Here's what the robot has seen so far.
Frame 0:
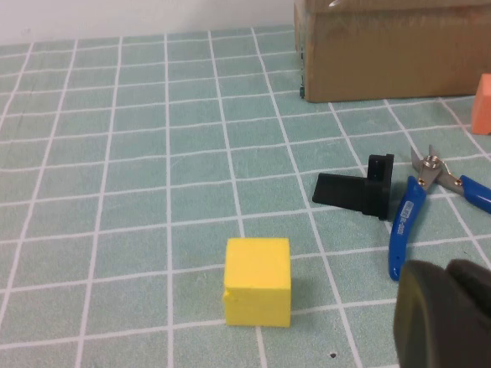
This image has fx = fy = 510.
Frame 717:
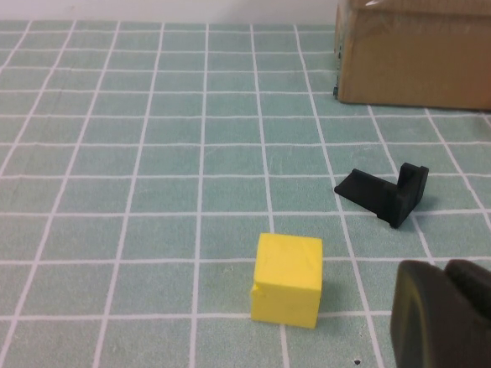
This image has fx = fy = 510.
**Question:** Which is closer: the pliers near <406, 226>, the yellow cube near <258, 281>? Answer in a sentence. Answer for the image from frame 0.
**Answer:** Of the pliers near <406, 226> and the yellow cube near <258, 281>, the one in front from the camera's view is the yellow cube.

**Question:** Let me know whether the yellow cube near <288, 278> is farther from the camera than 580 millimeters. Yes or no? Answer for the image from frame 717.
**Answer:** No

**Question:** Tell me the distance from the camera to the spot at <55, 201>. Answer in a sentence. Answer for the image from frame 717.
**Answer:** Along the camera's viewing axis, the spot at <55, 201> is 350 millimeters out.

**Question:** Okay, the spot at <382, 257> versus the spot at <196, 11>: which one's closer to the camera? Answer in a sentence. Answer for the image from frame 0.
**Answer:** Of the spot at <382, 257> and the spot at <196, 11>, nearest the camera position is the spot at <382, 257>.

